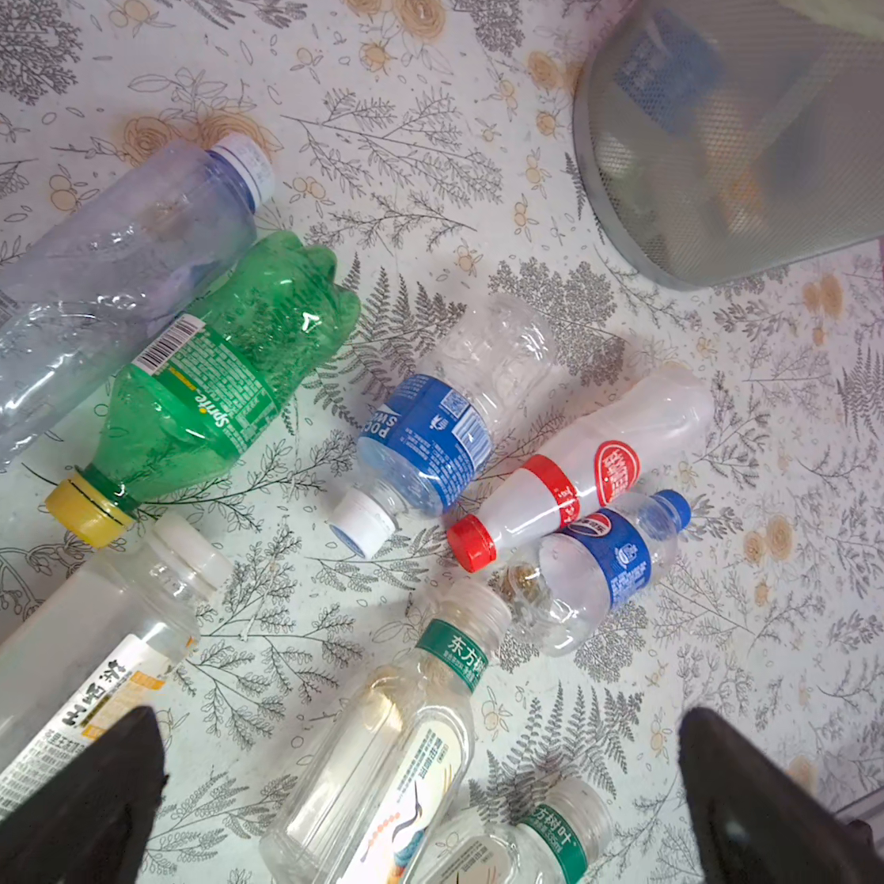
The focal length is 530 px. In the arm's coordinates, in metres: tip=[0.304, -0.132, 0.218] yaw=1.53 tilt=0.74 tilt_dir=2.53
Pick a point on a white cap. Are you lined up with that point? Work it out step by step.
White cap: at (360, 519)
Where the gripper would land if it went straight down: (239, 590)
Offset right in the image: about 0.050 m
Offset up in the image: about 0.035 m
Image right, in the arm's axes = (cos(yaw), sin(yaw)) = (cos(1.53), sin(1.53)) = (0.041, 0.999)
Image up, in the arm's axes = (-sin(yaw), cos(yaw)) = (-0.999, 0.041)
Move = offset right * image right + offset up * image up = 0.050 * (0.041, 0.999) + 0.035 * (-0.999, 0.041) = (-0.033, 0.051) m
Goal = tip + move = (0.304, -0.132) + (-0.033, 0.051) = (0.271, -0.081) m
Length of the move = sqrt((-0.033)^2 + 0.051^2) = 0.061 m
Lined up (within 0.02 m)? 0.061 >= 0.02, so no
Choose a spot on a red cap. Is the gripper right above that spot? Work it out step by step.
Red cap: at (471, 539)
Where the gripper would land if it went straight down: (239, 590)
Offset right in the image: about 0.127 m
Offset up in the image: about 0.023 m
Image right, in the arm's axes = (cos(yaw), sin(yaw)) = (cos(1.53), sin(1.53)) = (0.041, 0.999)
Image up, in the arm's axes = (-sin(yaw), cos(yaw)) = (-0.999, 0.041)
Move = offset right * image right + offset up * image up = 0.127 * (0.041, 0.999) + 0.023 * (-0.999, 0.041) = (-0.018, 0.128) m
Goal = tip + move = (0.304, -0.132) + (-0.018, 0.128) = (0.286, -0.004) m
Length of the move = sqrt((-0.018)^2 + 0.128^2) = 0.129 m
Lined up (within 0.02 m)? 0.129 >= 0.02, so no
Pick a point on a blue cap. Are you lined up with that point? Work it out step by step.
Blue cap: at (671, 499)
Where the gripper would land if it went straight down: (239, 590)
Offset right in the image: about 0.288 m
Offset up in the image: about 0.046 m
Image right, in the arm's axes = (cos(yaw), sin(yaw)) = (cos(1.53), sin(1.53)) = (0.041, 0.999)
Image up, in the arm's axes = (-sin(yaw), cos(yaw)) = (-0.999, 0.041)
Move = offset right * image right + offset up * image up = 0.288 * (0.041, 0.999) + 0.046 * (-0.999, 0.041) = (-0.034, 0.290) m
Goal = tip + move = (0.304, -0.132) + (-0.034, 0.290) = (0.270, 0.158) m
Length of the move = sqrt((-0.034)^2 + 0.290^2) = 0.292 m
Lined up (within 0.02 m)? 0.292 >= 0.02, so no
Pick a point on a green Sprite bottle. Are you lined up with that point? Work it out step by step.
Green Sprite bottle: at (196, 397)
Where the gripper would land if it went straight down: (239, 590)
Offset right in the image: about -0.030 m
Offset up in the image: about 0.083 m
Image right, in the arm's axes = (cos(yaw), sin(yaw)) = (cos(1.53), sin(1.53)) = (0.041, 0.999)
Image up, in the arm's axes = (-sin(yaw), cos(yaw)) = (-0.999, 0.041)
Move = offset right * image right + offset up * image up = -0.030 * (0.041, 0.999) + 0.083 * (-0.999, 0.041) = (-0.084, -0.027) m
Goal = tip + move = (0.304, -0.132) + (-0.084, -0.027) = (0.220, -0.159) m
Length of the move = sqrt((-0.084)^2 + (-0.027)^2) = 0.088 m
Lined up (within 0.02 m)? 0.088 >= 0.02, so no
